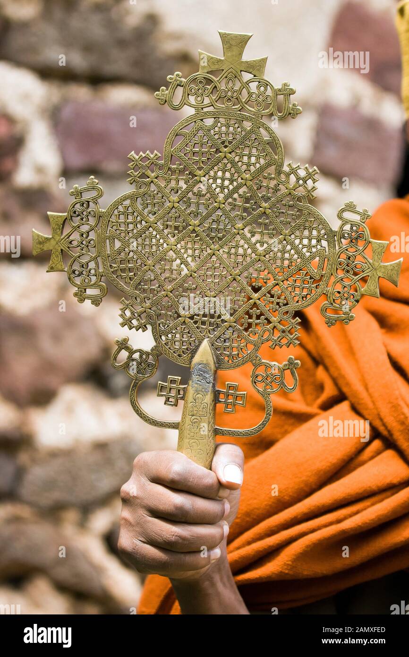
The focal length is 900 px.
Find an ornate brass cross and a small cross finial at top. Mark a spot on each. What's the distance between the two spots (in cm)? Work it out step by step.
Ornate brass cross: at (217, 249), depth ≈ 62.4 cm
Small cross finial at top: at (232, 56), depth ≈ 61.0 cm
Gap in the image plane ≈ 13.0 cm
Depth gap = 62.4 - 61.0 = 1.4 cm
Distance = √(gap in the image plane² + depth gap²) = √(13.0² + 1.4²) = 13.1 cm
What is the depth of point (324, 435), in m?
0.73
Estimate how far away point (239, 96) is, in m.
0.61
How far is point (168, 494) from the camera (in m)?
0.62
